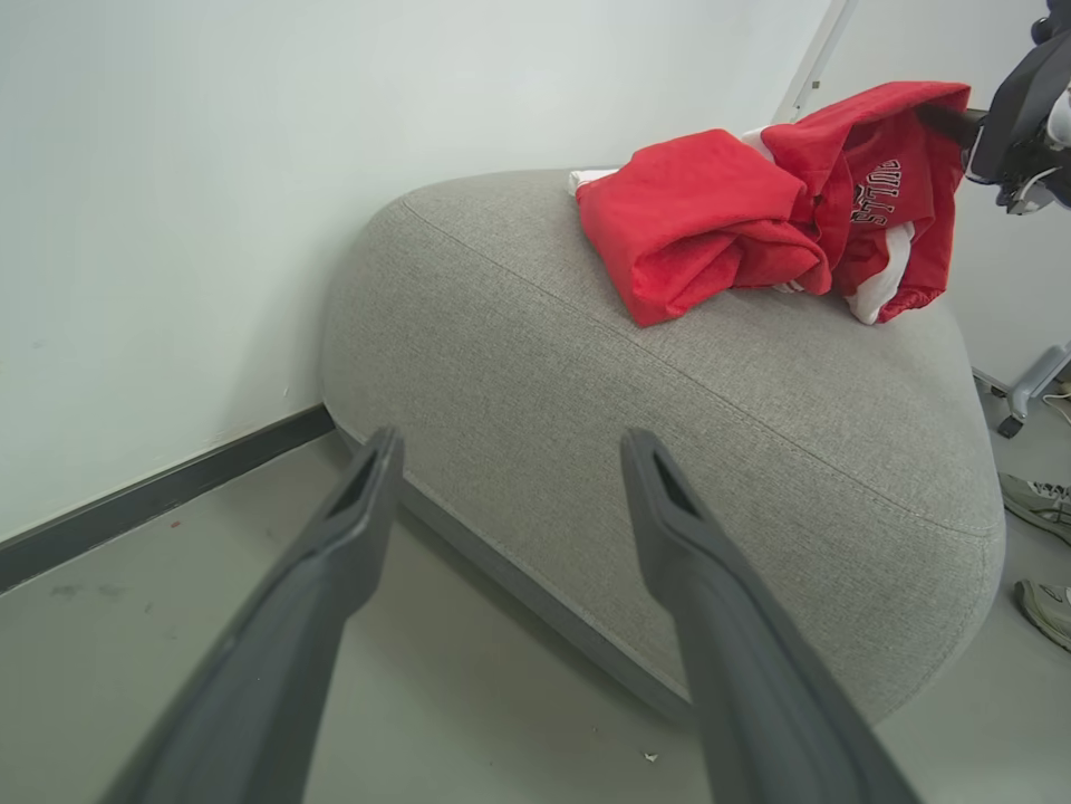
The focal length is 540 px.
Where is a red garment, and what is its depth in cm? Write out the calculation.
Position in the image: (715, 216)
Endpoints: (610, 274), (957, 184)
Size in the image = √((957 − 610)² + (274 − 184)²) = 358 px
True size ≈ 25.3 cm
Depth = focal length × true size / size in the image = 540 × 25.3 / 358 = 38.2 cm
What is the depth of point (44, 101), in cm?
28.5
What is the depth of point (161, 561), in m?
0.493
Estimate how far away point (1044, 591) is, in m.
0.839
